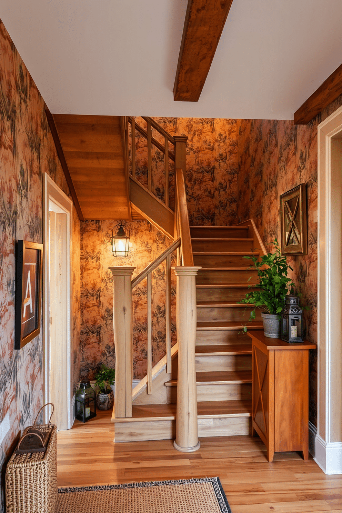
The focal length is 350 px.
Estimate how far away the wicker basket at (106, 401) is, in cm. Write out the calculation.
Edges: (111, 390), (99, 409)
Actual size ≈ 23.4 cm
Size in the image = sqrt((111 - 99)^2 + (409 - 390)^2) = 22 px
Depth = focal length * actual size / size in the image = 350 * 23.4 / 22 = 372.3 cm
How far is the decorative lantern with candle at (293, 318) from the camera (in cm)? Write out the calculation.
Edges: (292, 295), (292, 342)
Actual size ≈ 33.1 cm
Size in the image = 342 - 295 = 47 px
Depth = focal length * actual size / size in the image = 350 * 33.1 / 47 = 246.5 cm
